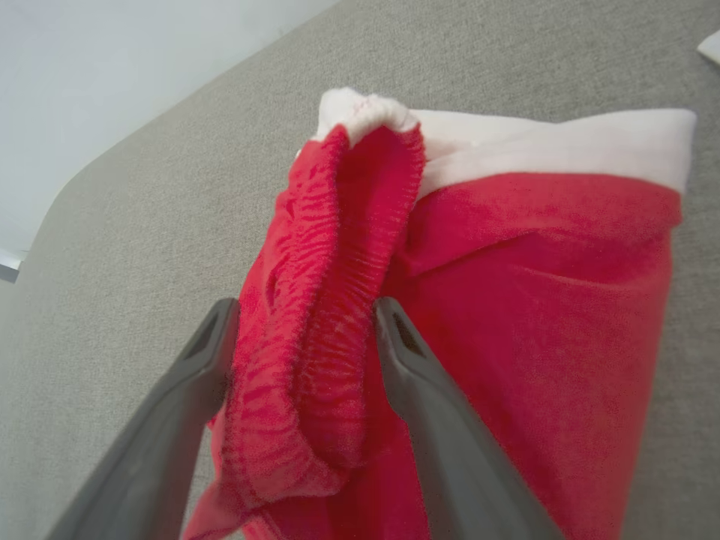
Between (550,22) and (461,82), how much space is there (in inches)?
1.58

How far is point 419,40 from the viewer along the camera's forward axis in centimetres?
21.2

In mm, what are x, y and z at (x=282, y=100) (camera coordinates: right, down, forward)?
(-57, -123, 272)

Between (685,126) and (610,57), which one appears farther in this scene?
(610,57)

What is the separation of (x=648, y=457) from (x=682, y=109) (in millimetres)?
103

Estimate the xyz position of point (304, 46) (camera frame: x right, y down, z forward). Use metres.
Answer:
(-0.042, -0.168, 0.288)

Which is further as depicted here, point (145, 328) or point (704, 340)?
point (145, 328)

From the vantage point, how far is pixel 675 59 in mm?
134

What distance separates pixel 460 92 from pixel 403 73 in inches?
1.69

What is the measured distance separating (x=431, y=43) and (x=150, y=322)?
24.2 centimetres

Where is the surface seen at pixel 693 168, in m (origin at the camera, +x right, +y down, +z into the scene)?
(0.098, -0.030, 0.118)

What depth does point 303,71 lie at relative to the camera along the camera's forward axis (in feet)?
0.892

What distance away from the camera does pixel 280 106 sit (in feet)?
0.883

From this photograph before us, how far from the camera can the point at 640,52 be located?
14.1 cm

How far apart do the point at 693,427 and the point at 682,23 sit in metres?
0.133

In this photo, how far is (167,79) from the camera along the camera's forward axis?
490 mm

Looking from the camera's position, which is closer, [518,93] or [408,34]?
[518,93]

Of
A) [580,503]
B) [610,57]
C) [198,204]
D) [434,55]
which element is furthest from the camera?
[198,204]

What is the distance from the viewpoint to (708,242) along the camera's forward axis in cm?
11.0

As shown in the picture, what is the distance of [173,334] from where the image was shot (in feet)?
0.751

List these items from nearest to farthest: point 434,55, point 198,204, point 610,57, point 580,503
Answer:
point 580,503, point 610,57, point 434,55, point 198,204

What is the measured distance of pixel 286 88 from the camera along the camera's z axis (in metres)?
0.275
